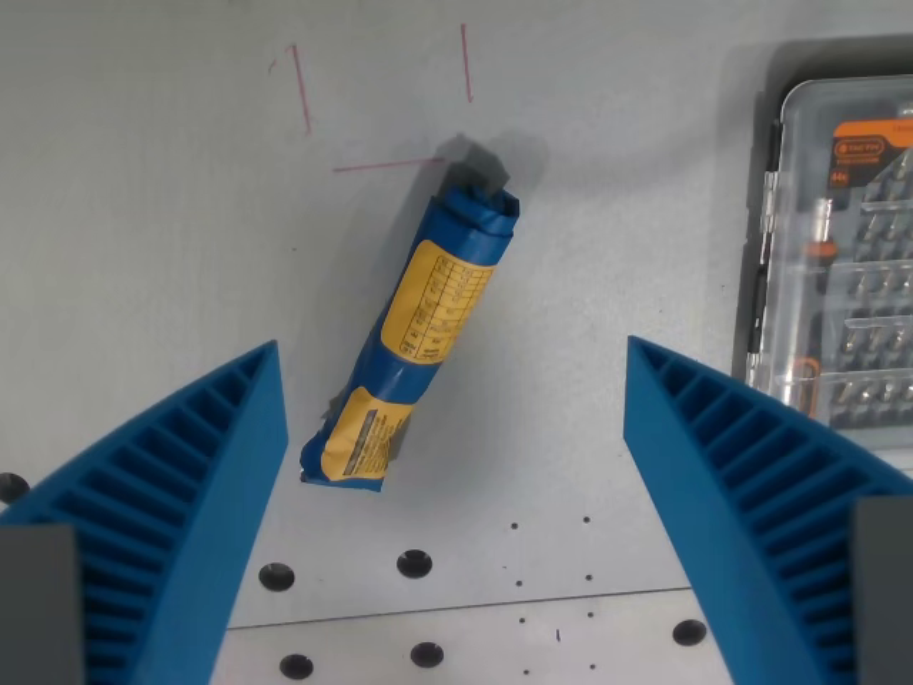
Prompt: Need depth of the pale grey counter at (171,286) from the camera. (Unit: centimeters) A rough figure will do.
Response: Somewhere near 37 cm.

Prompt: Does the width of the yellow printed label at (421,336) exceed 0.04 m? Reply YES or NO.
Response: NO

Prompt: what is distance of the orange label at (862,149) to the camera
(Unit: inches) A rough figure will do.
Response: Approximately 13 in.

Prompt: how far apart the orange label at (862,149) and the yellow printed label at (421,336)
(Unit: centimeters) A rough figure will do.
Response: Approximately 19 cm.

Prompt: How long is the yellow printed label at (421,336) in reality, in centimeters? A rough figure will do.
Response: It measures roughly 5 cm.

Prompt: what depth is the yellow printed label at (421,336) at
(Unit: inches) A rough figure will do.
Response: Depth: 14 in.

